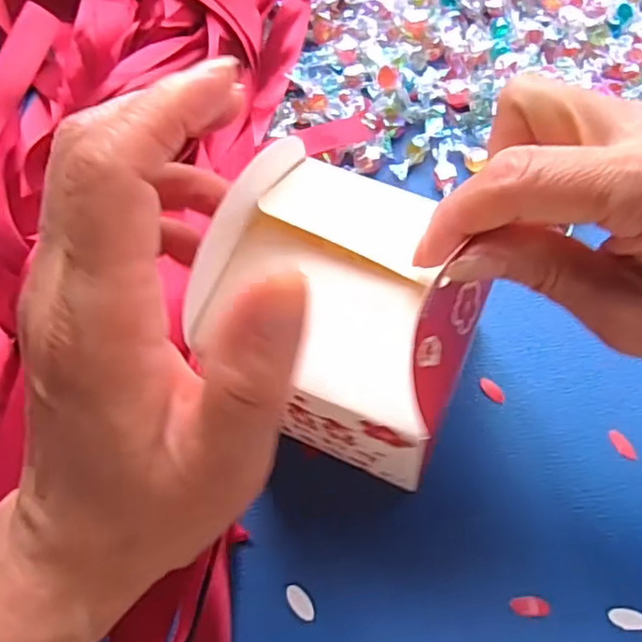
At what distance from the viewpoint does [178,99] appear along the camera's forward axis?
14.7 cm

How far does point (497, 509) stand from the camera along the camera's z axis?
257mm

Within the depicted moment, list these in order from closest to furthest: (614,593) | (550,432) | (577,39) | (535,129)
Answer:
(535,129), (614,593), (550,432), (577,39)

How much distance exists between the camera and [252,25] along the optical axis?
1.132 feet

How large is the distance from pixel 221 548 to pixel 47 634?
7.8cm

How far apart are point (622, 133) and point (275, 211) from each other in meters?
0.107

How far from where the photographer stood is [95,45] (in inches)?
14.12

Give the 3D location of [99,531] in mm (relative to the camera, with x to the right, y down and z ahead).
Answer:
(-51, 48, 169)

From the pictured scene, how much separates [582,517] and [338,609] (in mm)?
100

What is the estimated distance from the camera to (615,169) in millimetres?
143

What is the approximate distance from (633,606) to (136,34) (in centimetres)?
36.1

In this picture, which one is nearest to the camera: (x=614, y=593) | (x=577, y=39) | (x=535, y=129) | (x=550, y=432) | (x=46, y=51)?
(x=535, y=129)

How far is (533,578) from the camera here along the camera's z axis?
0.799 feet

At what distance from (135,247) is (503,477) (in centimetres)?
18.2

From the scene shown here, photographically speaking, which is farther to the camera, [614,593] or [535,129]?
[614,593]

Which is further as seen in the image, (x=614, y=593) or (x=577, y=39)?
(x=577, y=39)

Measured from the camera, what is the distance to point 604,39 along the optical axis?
32.0 cm

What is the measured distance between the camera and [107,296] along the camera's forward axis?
14.4 centimetres

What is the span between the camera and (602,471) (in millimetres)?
257

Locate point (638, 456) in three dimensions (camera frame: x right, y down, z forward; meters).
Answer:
(0.134, 0.056, 0.257)

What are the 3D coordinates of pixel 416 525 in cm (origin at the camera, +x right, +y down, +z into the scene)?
(4.0, 7.9, 26.0)

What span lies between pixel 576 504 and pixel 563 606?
1.46 inches
